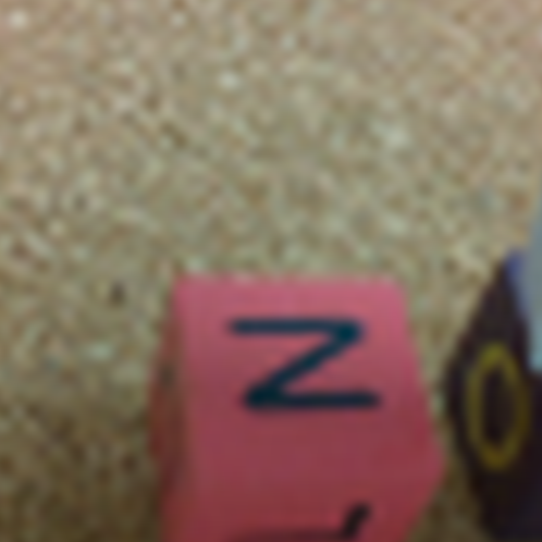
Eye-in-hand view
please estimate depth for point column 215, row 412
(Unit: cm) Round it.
17 cm
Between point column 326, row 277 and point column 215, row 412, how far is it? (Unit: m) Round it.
0.07 m
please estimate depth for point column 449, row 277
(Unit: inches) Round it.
10 in
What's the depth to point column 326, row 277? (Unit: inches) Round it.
9 in
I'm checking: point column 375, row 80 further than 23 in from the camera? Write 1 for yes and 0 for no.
0
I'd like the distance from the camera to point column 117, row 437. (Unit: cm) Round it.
21 cm
